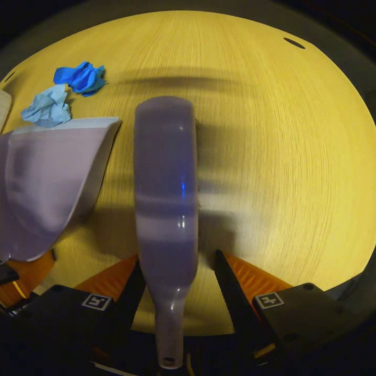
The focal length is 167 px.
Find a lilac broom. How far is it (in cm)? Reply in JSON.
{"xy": [165, 183], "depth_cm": 8.5}
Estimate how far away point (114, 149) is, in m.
0.14
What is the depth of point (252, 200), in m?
0.13
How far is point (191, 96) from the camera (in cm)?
12.9
